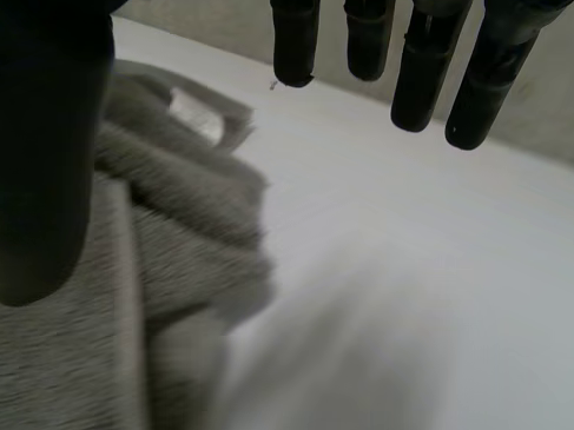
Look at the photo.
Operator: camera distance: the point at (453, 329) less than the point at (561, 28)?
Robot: yes
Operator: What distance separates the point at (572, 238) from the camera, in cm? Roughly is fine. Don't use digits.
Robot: forty-seven centimetres
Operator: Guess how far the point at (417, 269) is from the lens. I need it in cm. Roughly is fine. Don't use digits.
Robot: forty centimetres
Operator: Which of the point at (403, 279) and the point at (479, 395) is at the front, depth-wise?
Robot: the point at (479, 395)
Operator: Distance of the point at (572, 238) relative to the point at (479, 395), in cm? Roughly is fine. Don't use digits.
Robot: twenty-five centimetres
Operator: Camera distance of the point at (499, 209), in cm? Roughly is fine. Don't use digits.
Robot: forty-nine centimetres
